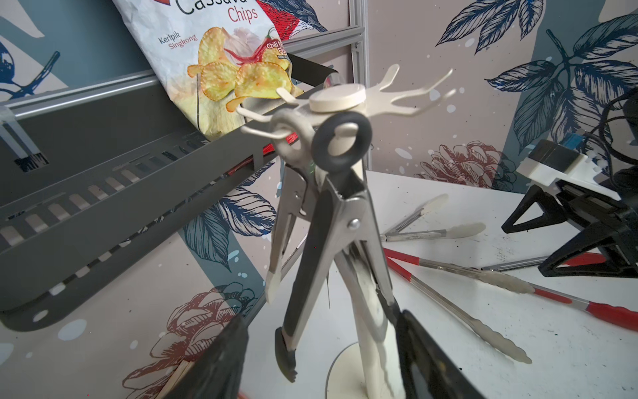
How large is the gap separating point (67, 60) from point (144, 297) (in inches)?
11.53

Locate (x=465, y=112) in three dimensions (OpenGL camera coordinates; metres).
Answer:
(0.430, 0.224, -0.652)

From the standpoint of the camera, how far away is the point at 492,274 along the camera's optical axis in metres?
0.425

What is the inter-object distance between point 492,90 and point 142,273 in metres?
0.853

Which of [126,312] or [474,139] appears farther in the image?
[474,139]

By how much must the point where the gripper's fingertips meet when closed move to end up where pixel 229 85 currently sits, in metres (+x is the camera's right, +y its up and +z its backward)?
(-0.102, 0.168, -0.163)

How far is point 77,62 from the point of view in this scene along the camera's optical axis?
0.785 feet

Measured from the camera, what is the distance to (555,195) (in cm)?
33.3

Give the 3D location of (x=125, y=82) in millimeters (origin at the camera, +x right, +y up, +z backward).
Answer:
(-199, 109, -232)

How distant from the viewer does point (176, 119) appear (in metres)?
0.273

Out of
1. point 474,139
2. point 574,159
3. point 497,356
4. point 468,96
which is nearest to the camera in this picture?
point 574,159

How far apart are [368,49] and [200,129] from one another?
25.01 inches

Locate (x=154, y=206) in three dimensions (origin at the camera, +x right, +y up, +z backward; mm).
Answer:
(-118, -8, -162)

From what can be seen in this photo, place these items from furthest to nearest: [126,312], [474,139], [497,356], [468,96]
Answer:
1. [474,139]
2. [468,96]
3. [497,356]
4. [126,312]

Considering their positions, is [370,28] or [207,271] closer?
[207,271]

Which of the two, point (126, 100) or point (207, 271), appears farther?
point (207, 271)

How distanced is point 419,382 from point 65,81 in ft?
1.246

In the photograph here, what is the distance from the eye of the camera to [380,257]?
13.5 centimetres

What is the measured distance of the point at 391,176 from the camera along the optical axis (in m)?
0.781

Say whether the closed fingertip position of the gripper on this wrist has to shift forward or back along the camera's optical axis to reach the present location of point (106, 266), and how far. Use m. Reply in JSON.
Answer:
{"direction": "forward", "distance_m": 0.065}

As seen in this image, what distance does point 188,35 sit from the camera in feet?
0.781

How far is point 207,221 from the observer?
0.412 meters

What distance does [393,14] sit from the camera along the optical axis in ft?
2.009

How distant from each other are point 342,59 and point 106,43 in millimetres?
586

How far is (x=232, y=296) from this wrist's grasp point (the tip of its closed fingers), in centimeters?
43.8

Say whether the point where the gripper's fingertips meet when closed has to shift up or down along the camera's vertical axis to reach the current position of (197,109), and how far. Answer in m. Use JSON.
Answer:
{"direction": "up", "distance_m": 0.137}

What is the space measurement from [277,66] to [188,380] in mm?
289
